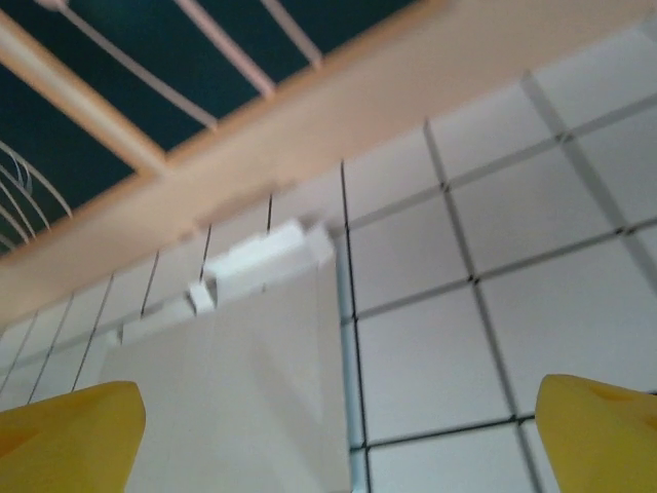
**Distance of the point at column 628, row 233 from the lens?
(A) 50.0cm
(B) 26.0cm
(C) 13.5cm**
B

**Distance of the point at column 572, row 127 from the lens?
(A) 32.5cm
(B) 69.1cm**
A

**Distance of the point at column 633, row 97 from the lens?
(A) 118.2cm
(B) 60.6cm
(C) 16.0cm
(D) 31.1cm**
D

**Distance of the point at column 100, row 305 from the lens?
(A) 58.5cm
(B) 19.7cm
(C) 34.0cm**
A

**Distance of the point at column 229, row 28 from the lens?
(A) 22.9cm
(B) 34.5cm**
B

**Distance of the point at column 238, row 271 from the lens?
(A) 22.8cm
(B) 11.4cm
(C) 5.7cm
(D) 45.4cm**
D

